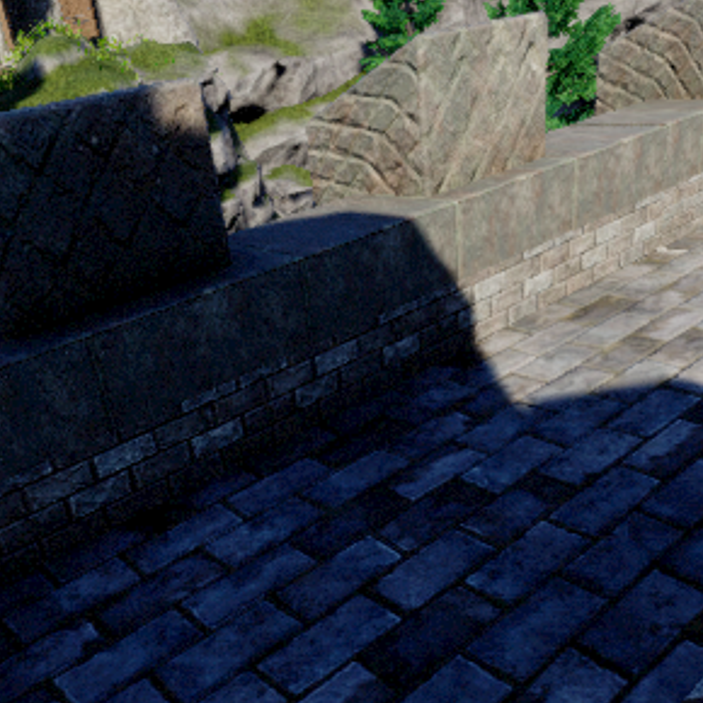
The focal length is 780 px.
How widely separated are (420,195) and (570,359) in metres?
1.52

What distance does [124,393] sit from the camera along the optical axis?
387cm

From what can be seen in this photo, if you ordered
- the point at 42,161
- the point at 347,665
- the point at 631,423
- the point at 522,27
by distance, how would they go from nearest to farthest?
the point at 347,665 → the point at 42,161 → the point at 631,423 → the point at 522,27

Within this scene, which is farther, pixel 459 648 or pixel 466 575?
pixel 466 575

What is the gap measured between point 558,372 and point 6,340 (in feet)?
11.1

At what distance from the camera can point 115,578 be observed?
3555 millimetres

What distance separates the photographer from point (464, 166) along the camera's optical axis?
572 cm

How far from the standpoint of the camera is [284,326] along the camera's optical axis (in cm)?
452

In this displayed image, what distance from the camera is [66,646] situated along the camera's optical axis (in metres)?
3.16

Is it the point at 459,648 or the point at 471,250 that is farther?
the point at 471,250

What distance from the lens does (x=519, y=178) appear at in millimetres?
5756

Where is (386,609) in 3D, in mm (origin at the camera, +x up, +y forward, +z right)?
(-1108, 3200, 145)

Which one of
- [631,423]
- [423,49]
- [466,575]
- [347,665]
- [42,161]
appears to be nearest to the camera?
[347,665]

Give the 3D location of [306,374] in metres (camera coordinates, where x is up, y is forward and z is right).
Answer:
(-0.16, 4.73, -0.28)

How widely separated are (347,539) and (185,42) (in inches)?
1399

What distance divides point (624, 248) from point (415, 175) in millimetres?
2370

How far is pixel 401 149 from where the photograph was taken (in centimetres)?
557

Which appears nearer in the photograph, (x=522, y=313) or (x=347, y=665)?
(x=347, y=665)

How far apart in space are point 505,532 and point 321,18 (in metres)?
43.8

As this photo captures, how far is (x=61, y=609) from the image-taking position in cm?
337

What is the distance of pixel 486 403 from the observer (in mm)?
4923

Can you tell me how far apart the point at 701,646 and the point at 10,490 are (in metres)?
3.05

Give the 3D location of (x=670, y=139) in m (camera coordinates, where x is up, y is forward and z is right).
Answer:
(1.72, 7.03, 2.65)
